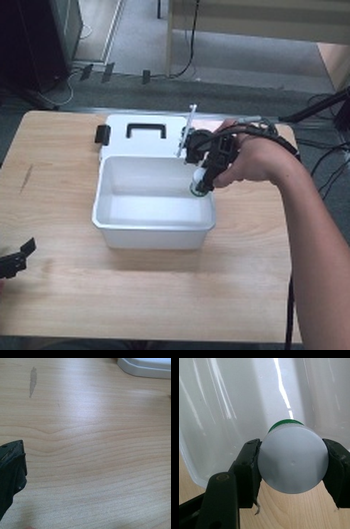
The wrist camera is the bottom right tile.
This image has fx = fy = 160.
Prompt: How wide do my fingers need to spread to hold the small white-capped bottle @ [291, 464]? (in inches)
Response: 1.6 inches.

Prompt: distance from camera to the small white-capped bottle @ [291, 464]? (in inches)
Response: 3.4 inches.

